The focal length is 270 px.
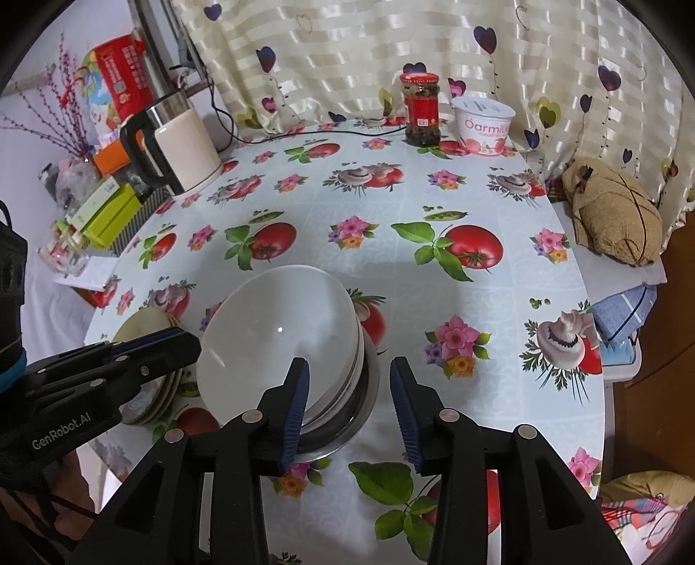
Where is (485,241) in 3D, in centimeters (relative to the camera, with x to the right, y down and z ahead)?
(15.5, -6.0, 26.6)

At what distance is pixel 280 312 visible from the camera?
0.586 feet

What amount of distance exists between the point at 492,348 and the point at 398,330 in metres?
0.085

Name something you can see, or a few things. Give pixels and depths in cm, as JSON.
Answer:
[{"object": "stacked bowls", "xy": [278, 343], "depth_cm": 17.8}]

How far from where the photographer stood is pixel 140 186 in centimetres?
50.2

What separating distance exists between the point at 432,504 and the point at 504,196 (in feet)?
1.202

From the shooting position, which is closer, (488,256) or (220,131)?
(488,256)

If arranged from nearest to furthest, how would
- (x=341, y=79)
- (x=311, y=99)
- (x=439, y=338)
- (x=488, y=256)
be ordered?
(x=439, y=338) < (x=488, y=256) < (x=341, y=79) < (x=311, y=99)

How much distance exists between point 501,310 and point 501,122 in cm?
32.0

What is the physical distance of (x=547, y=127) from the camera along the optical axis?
37.6 centimetres

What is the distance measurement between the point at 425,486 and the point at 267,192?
0.441m

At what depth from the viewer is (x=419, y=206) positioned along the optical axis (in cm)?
31.6

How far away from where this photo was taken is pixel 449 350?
0.691ft

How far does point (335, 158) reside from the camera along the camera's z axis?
43.1cm

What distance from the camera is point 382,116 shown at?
0.503 m

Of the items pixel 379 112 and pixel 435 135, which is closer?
pixel 435 135

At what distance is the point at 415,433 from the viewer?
72 millimetres

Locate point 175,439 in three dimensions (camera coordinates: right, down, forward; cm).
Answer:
(-5.2, 4.4, 6.0)
